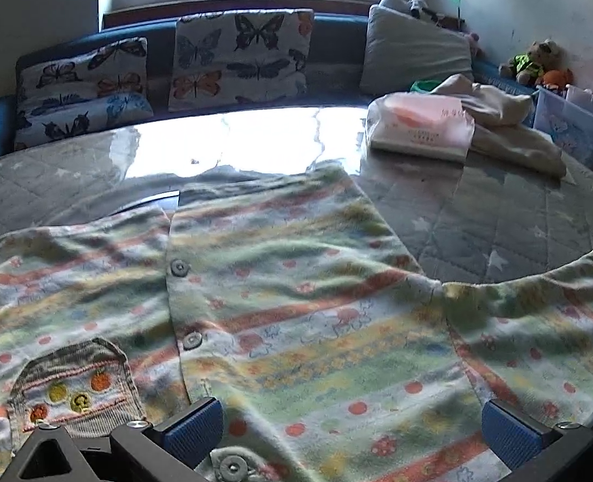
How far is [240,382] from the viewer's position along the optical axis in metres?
0.204

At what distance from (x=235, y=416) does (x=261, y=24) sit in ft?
5.852

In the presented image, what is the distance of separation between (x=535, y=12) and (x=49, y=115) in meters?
2.325

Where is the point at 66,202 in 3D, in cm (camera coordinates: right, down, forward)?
(-23.9, -4.8, 37.0)

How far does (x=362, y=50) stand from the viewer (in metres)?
1.846

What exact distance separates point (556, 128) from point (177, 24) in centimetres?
166.8

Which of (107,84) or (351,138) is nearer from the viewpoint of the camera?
(351,138)

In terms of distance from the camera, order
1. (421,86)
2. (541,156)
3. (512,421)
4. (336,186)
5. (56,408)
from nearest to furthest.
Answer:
(512,421) → (56,408) → (336,186) → (541,156) → (421,86)

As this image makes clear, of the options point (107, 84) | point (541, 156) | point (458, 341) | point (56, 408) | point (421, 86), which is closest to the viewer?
point (56, 408)

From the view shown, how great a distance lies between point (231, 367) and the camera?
211 mm

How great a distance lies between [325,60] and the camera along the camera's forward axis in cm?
182.4

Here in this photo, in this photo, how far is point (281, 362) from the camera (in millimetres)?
222

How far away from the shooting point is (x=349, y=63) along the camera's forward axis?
73.15 inches

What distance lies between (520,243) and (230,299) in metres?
0.258

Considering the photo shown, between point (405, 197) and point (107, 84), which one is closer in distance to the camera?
point (405, 197)

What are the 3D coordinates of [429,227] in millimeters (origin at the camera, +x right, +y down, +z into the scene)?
(115, -14, 340)

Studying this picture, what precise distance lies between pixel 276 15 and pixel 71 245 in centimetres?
165.6

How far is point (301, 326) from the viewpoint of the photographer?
24.4 centimetres

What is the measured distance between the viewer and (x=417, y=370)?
0.211 m

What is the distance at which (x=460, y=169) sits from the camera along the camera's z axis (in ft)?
1.470

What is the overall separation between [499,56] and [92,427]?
245.4 cm

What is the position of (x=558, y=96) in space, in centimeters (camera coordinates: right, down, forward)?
(104.2, -65.4, 134.6)
